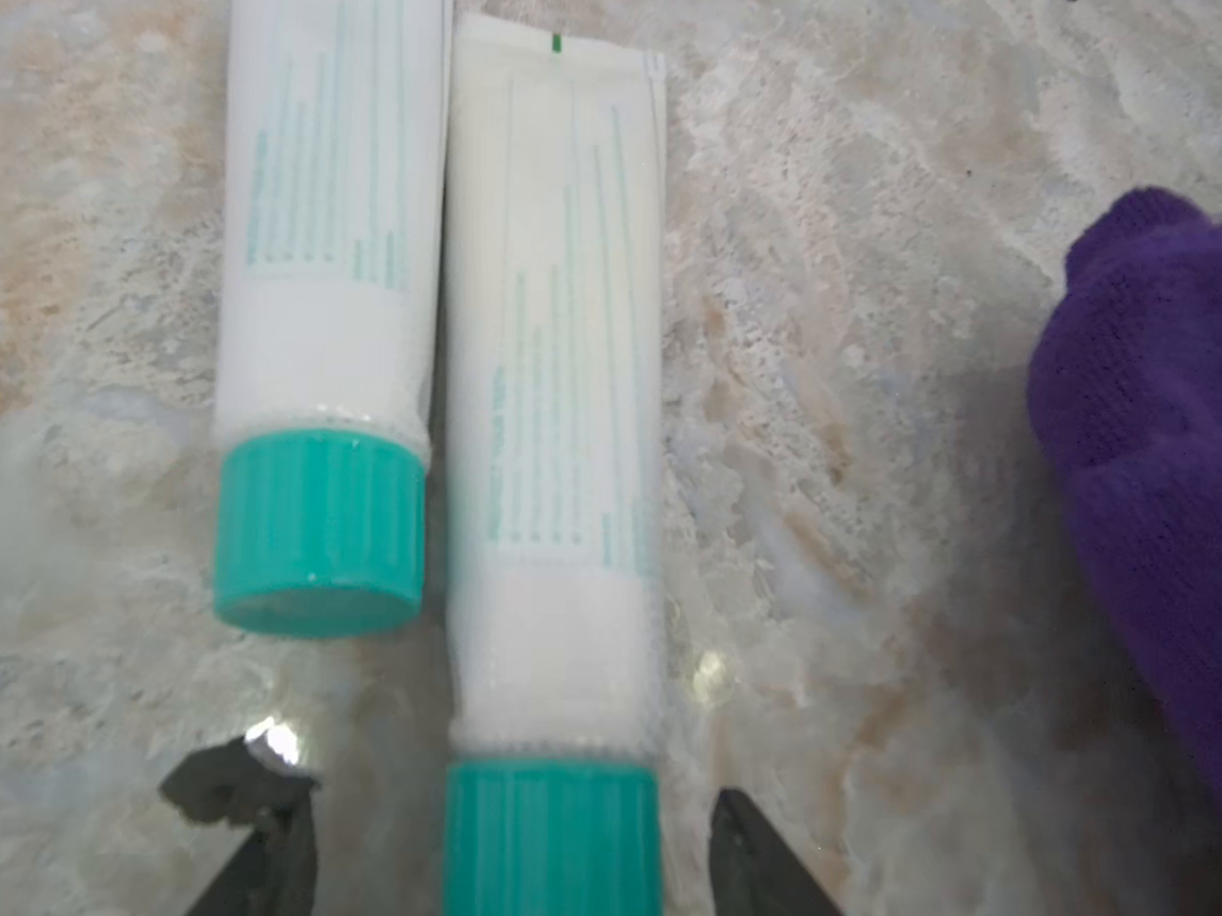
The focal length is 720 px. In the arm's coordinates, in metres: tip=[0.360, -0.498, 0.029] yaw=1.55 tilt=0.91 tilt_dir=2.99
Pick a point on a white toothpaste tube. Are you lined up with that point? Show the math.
White toothpaste tube: pixel (547, 447)
Where the gripper would land, going straight down: (522, 808)
Error right in the image ≈ 0.003 m
Error up in the image ≈ 0.046 m
Image right, in the arm's axes = (cos(yaw), sin(yaw)) = (cos(1.55), sin(1.55)) = (0.021, 1.000)
Image up, in the arm's axes = (-sin(yaw), cos(yaw)) = (-1.000, 0.021)
Move = error right × image right + error up × image up = 0.003 × (0.021, 1.000) + 0.046 × (-1.000, 0.021) = (-0.046, 0.004) m
Target = tip + move = (0.360, -0.498) + (-0.046, 0.004) = (0.314, -0.494) m
Length of the move = √((-0.046)² + 0.004²) = 0.046 m
Lined up (within 0.02 m)? 0.046 ≥ 0.02, so no
